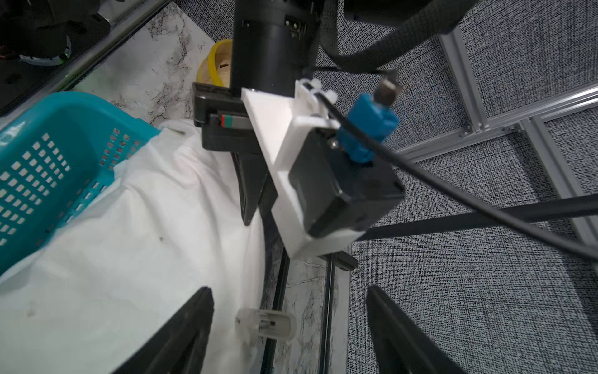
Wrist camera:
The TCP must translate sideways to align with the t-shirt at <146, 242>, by 104 mm left.
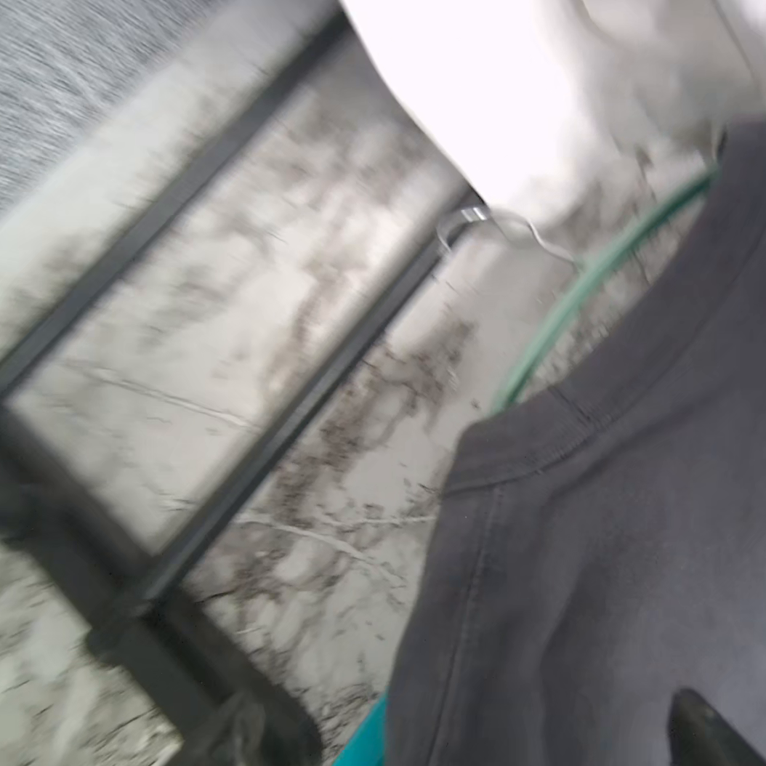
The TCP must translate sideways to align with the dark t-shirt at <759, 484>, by 92 mm right.
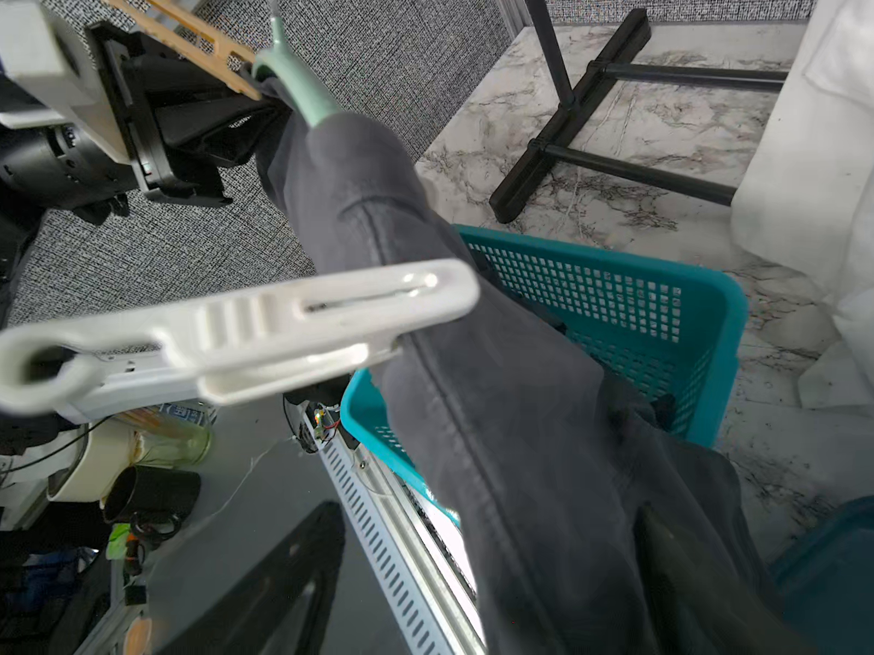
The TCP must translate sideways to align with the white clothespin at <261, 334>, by 42 mm left.
